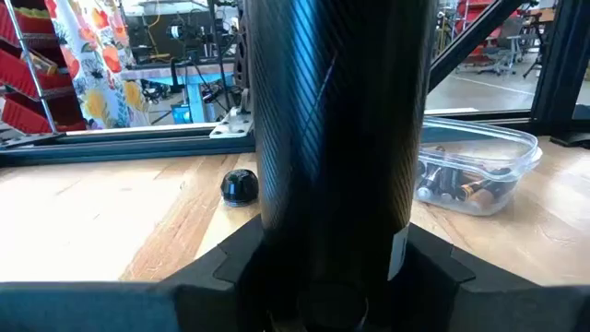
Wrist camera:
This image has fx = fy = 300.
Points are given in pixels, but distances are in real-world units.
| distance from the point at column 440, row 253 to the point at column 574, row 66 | 43.3 cm |
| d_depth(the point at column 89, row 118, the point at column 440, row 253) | 229.7 cm |
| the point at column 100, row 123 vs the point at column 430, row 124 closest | the point at column 430, row 124 |
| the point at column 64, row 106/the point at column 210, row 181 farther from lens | the point at column 64, row 106 |
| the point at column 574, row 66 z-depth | 35.2 cm |
